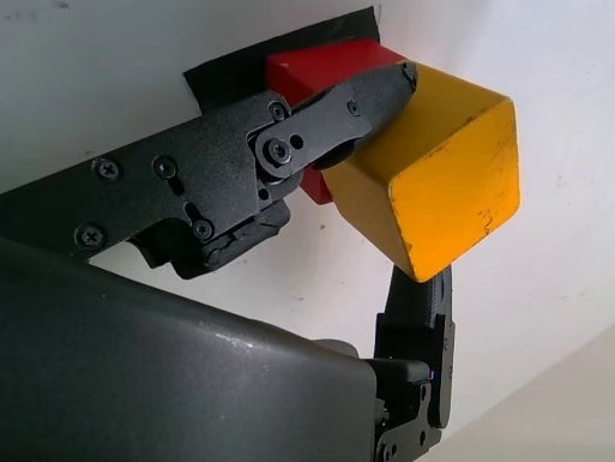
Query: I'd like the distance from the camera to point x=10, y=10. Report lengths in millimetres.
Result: Estimated at 149 mm.
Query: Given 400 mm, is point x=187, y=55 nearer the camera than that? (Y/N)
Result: Y
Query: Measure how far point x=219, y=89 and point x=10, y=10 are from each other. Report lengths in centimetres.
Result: Looks like 7.0 cm.
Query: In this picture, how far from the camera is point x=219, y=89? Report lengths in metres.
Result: Maybe 0.192 m.
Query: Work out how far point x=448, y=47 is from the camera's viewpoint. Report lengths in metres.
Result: Depth: 0.235 m.
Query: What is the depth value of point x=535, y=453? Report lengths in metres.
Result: I'd estimate 0.633 m.
